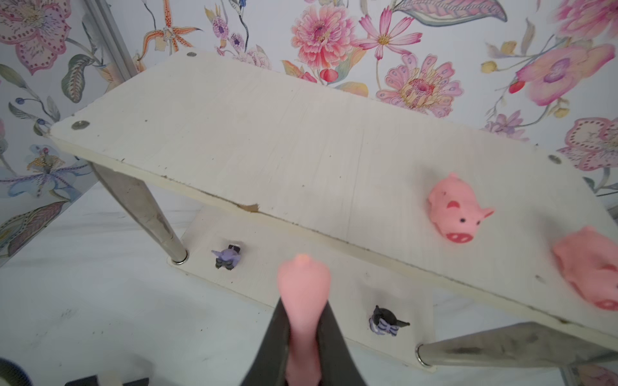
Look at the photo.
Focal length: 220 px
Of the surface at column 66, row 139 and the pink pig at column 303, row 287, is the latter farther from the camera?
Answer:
no
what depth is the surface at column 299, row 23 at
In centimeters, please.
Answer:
41.4 centimeters.
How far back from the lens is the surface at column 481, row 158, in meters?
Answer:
Roughly 0.231 meters.
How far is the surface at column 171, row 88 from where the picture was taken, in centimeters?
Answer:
Estimated at 24.1 centimeters.
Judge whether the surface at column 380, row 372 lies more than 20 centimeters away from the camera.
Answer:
yes
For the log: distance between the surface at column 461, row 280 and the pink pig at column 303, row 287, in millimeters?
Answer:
131 millimeters or so.
